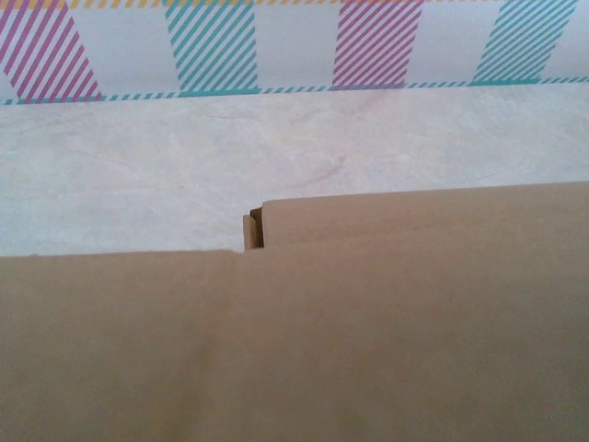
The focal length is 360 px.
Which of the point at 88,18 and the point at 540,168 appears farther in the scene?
the point at 88,18

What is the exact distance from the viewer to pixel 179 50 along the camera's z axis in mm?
376

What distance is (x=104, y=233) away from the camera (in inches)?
10.03

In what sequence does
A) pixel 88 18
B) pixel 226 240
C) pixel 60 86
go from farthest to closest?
pixel 60 86
pixel 88 18
pixel 226 240

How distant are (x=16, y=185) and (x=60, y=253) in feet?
0.307

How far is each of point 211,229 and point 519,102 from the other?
0.358 metres

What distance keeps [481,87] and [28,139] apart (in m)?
0.475

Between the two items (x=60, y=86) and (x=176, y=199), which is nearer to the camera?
(x=176, y=199)

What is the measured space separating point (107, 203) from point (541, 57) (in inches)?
19.73

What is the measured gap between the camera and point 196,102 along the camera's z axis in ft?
1.229

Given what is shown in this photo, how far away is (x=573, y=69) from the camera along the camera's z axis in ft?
1.457

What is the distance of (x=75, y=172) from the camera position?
0.980 ft

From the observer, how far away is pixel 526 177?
304mm

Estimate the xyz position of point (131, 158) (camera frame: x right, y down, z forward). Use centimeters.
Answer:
(-13.7, -5.5, 31.1)

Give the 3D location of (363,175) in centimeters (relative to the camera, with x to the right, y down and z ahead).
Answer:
(6.2, -3.9, 30.2)

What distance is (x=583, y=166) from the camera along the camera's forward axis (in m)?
0.316

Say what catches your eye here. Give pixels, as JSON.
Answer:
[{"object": "notch", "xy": [252, 229]}]

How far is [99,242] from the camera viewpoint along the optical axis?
0.249 m
